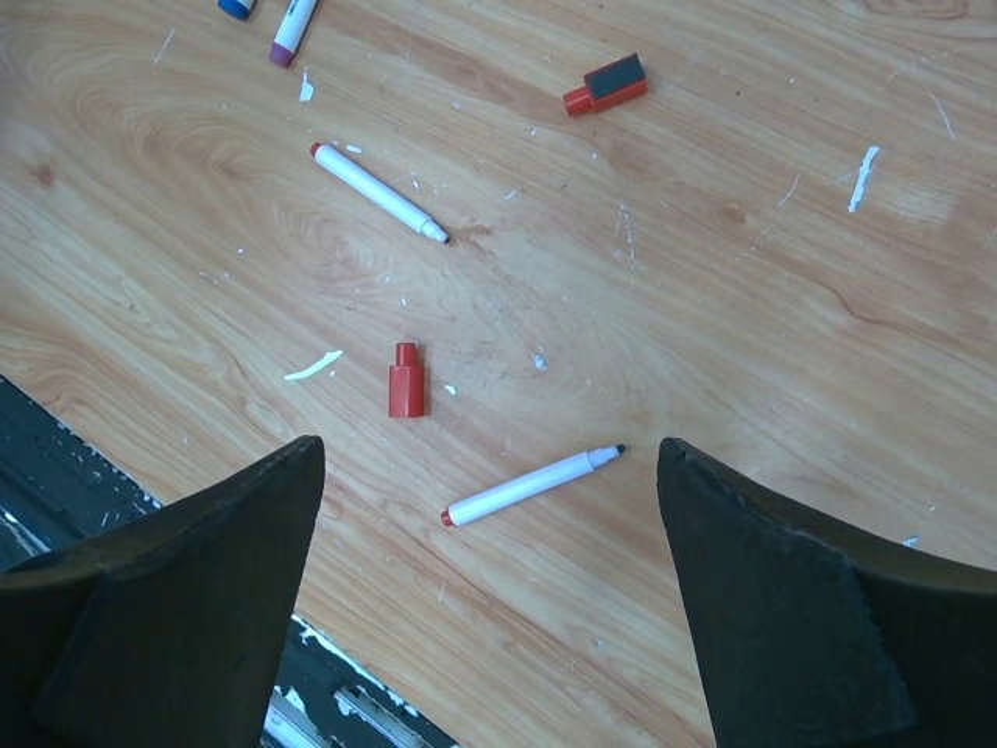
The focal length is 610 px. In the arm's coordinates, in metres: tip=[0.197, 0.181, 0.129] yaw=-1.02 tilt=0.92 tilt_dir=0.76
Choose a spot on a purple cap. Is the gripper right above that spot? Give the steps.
Purple cap: pixel (282, 55)
Going straight down, the gripper lands at: (550, 423)
Gap right in the picture ≈ -0.130 m
Gap up in the picture ≈ 0.178 m
Picture right, in the arm's axes = (cos(yaw), sin(yaw)) = (cos(-1.02), sin(-1.02)) = (0.523, -0.852)
Picture up, in the arm's axes = (-sin(yaw), cos(yaw)) = (0.852, 0.523)
Move = gap right · picture right + gap up · picture up = -0.130 · (0.523, -0.852) + 0.178 · (0.852, 0.523) = (0.084, 0.204) m
Target = tip + move = (0.197, 0.181) + (0.084, 0.204) = (0.281, 0.385) m
Length of the move = √(0.084² + 0.204²) = 0.221 m
Lined up (within 0.02 m)? 0.221 ≥ 0.02, so no
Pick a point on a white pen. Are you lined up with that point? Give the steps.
White pen: pixel (538, 482)
Going straight down, the gripper lands at: (550, 423)
Gap right in the picture ≈ -0.004 m
Gap up in the picture ≈ -0.024 m
Picture right, in the arm's axes = (cos(yaw), sin(yaw)) = (cos(-1.02), sin(-1.02)) = (0.523, -0.852)
Picture up, in the arm's axes = (-sin(yaw), cos(yaw)) = (0.852, 0.523)
Move = gap right · picture right + gap up · picture up = -0.004 · (0.523, -0.852) + (-0.024) · (0.852, 0.523) = (-0.023, -0.009) m
Target = tip + move = (0.197, 0.181) + (-0.023, -0.009) = (0.174, 0.172) m
Length of the move = √((-0.023)² + (-0.009)²) = 0.025 m
Lined up (within 0.02 m)? 0.025 ≥ 0.02, so no
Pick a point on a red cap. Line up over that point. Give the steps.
Red cap: pixel (407, 377)
Going straight down, the gripper lands at: (550, 423)
Gap right in the picture ≈ -0.063 m
Gap up in the picture ≈ 0.020 m
Picture right, in the arm's axes = (cos(yaw), sin(yaw)) = (cos(-1.02), sin(-1.02)) = (0.523, -0.852)
Picture up, in the arm's axes = (-sin(yaw), cos(yaw)) = (0.852, 0.523)
Move = gap right · picture right + gap up · picture up = -0.063 · (0.523, -0.852) + 0.020 · (0.852, 0.523) = (-0.016, 0.064) m
Target = tip + move = (0.197, 0.181) + (-0.016, 0.064) = (0.181, 0.245) m
Length of the move = √((-0.016)² + 0.064²) = 0.066 m
Already lined up (within 0.02 m)? 0.066 ≥ 0.02, so no
